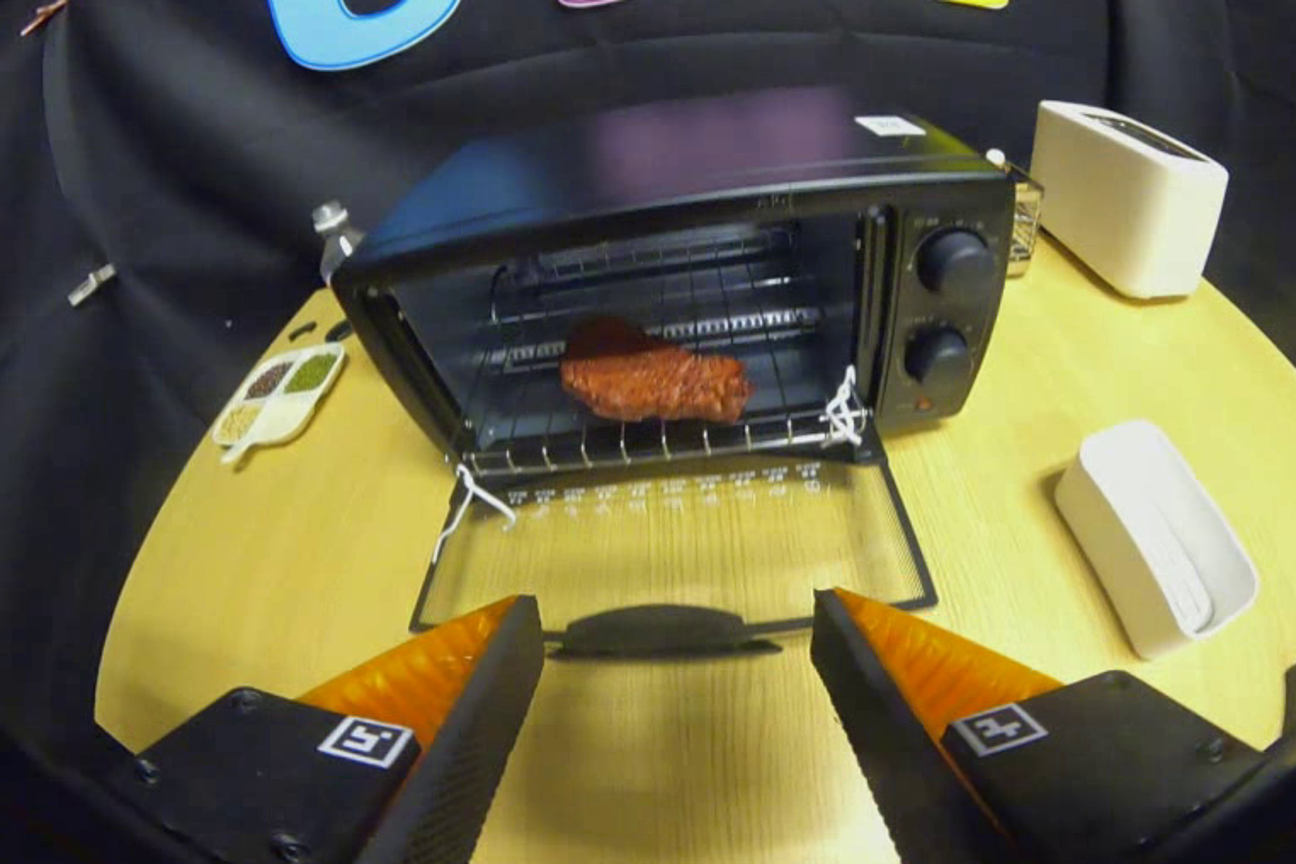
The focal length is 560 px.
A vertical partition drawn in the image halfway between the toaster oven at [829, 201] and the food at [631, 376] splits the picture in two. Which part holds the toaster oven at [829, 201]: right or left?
right
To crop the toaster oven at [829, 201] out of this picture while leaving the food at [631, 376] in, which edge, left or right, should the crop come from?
right
